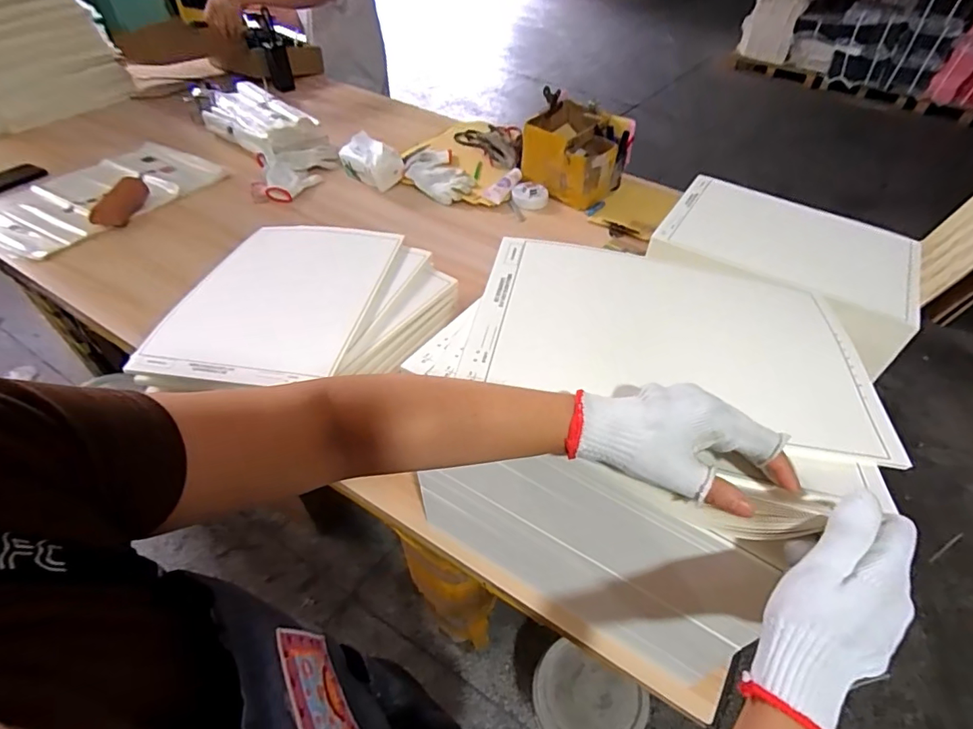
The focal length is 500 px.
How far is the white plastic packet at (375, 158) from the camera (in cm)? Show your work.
Edge pixels: (342, 146), (401, 178)
True span ≈ 17.5 cm
Span in the image = √((401 − 342)² + (178 − 146)²) = 67 px
Distance = focal length × true span / span in the image = 500 × 17.5 / 67 = 130.6 cm
